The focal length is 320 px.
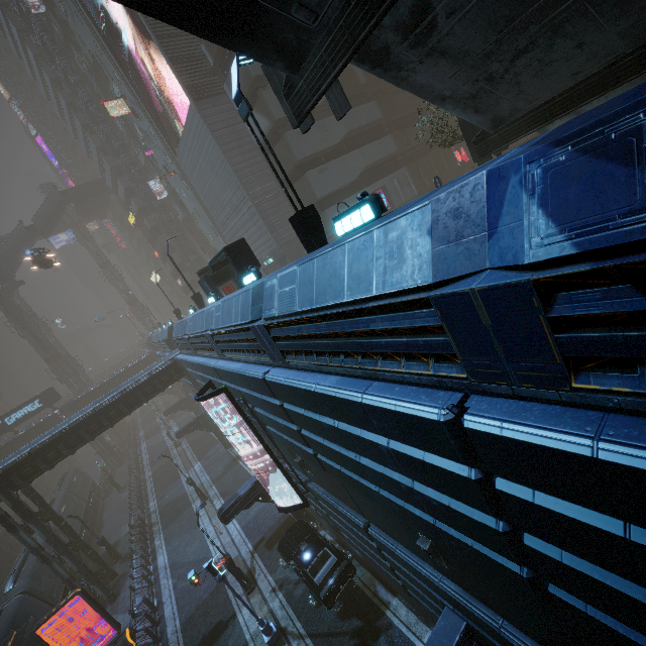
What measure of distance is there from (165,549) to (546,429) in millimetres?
30742

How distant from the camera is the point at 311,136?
24312mm

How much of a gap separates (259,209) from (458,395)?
82.9ft

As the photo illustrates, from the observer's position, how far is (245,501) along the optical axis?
17.1 meters

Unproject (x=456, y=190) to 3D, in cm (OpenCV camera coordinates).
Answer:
(140, -139, 338)

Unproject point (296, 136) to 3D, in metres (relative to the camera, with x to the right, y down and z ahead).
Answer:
(-1.96, -13.62, 23.62)

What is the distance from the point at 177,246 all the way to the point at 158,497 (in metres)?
32.1

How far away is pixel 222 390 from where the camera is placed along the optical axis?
1255 cm

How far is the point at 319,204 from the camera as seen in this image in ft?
85.0

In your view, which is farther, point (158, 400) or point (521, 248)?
point (158, 400)

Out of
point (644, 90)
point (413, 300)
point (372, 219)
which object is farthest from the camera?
point (372, 219)

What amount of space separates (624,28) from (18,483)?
1294 inches

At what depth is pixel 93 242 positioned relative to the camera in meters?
64.8

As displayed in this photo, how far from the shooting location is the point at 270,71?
23.6ft

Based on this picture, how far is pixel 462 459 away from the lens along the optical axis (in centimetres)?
394

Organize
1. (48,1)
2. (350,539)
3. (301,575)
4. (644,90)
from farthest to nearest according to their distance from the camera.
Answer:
(48,1) > (301,575) > (350,539) > (644,90)

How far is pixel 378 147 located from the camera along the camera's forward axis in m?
27.8

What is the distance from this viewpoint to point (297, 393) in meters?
7.28

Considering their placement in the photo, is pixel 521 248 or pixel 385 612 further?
pixel 385 612

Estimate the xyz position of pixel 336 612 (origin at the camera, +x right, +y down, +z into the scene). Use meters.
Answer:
(0.60, 12.81, 14.31)

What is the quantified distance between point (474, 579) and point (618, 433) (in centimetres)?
584

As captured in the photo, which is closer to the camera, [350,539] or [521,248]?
[521,248]

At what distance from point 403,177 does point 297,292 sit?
27.2 meters
